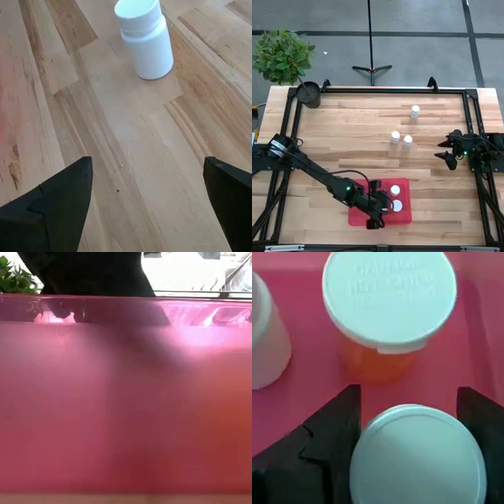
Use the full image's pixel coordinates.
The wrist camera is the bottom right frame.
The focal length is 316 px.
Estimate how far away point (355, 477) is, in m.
0.08
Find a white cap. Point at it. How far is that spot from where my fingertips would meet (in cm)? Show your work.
Where the fingertips would meet: pixel (414, 404), depth ≈ 11.0 cm
White cap: pixel (388, 287), depth ≈ 9.8 cm
Forward = object depth − fingertip depth = 9.8 − 11.0 = -1.2 cm
Right of the fingertips ≈ -0.9 cm
Down from the fingertips ≈ -3.8 cm
Distance = √(forward² + right² + down²) = √((-1.2)² + (-0.9)² + (-3.8)²) = 4.1 cm
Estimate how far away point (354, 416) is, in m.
0.09
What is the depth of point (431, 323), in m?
0.10
